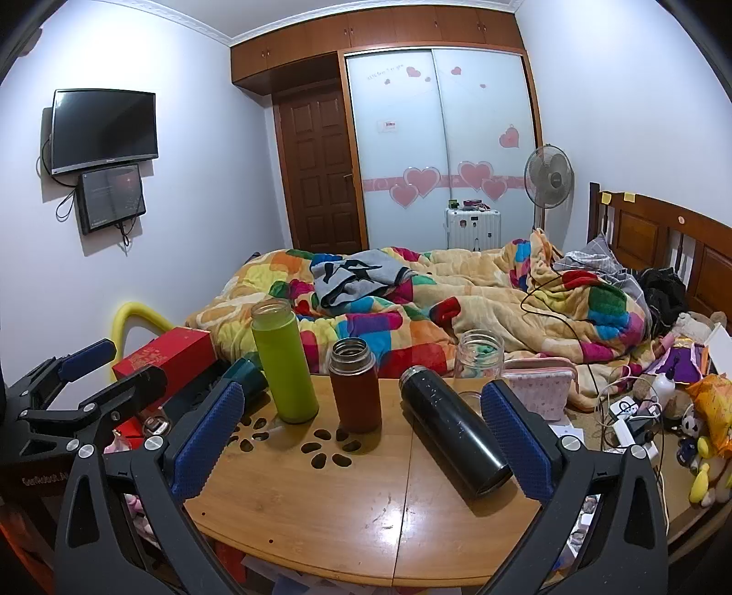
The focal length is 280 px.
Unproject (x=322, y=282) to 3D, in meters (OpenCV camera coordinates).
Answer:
(-0.134, -0.075, 1.001)

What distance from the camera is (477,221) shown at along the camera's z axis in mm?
1675

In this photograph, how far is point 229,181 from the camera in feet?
6.635

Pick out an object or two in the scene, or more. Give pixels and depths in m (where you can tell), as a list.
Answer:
- pink pouch (542, 387): 0.479 m
- clear glass jar (479, 355)

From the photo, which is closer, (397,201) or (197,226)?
(197,226)

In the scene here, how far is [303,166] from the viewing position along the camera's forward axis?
2.712m

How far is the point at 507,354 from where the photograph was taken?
641mm

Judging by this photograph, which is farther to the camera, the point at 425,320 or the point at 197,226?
the point at 197,226

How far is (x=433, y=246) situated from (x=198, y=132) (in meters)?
2.086

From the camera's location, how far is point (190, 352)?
63.5 cm

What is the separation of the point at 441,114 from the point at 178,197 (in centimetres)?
200.0

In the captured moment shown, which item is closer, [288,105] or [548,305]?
[548,305]

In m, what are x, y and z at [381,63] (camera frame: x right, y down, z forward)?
(0.176, -1.930, 1.660)

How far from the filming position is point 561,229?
1.681 meters

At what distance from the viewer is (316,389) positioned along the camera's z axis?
0.467 m

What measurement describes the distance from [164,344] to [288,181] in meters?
2.623

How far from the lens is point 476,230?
1703 millimetres

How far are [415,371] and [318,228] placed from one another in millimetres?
2805
